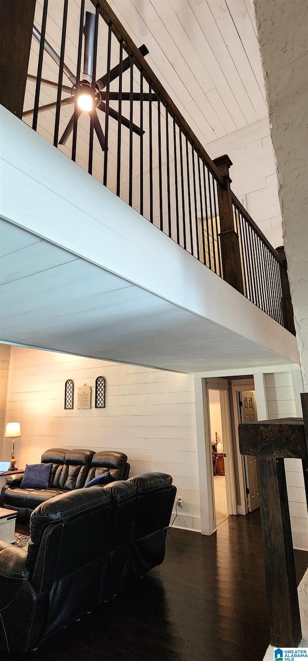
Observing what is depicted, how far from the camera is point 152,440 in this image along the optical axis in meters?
5.34

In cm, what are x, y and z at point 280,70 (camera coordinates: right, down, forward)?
(37, -75, 100)

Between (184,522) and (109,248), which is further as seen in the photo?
(184,522)

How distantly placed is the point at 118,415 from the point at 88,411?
2.12 feet

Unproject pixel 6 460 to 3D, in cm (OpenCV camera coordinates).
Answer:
(-305, 268, 715)

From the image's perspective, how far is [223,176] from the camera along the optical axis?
2.85 metres

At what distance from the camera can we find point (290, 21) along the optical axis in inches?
38.2

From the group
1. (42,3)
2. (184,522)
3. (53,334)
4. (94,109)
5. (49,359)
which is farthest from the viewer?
(49,359)

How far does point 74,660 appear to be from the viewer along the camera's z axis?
7.36 feet

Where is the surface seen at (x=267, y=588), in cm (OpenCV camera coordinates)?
(32, 72, 97)

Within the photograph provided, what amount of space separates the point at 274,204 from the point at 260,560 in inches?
182

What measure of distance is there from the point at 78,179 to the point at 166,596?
3408 mm

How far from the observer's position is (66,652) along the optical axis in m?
2.33

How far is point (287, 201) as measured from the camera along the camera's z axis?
3.38 feet

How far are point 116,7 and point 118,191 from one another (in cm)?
330

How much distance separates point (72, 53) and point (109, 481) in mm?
5195

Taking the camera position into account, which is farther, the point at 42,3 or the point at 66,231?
the point at 42,3

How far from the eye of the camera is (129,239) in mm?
1466

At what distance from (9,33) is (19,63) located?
0.32 feet

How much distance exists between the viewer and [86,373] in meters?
6.19

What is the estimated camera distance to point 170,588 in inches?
126

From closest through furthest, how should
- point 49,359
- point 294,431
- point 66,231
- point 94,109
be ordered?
point 294,431 → point 66,231 → point 94,109 → point 49,359

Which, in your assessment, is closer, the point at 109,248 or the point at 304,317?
the point at 304,317
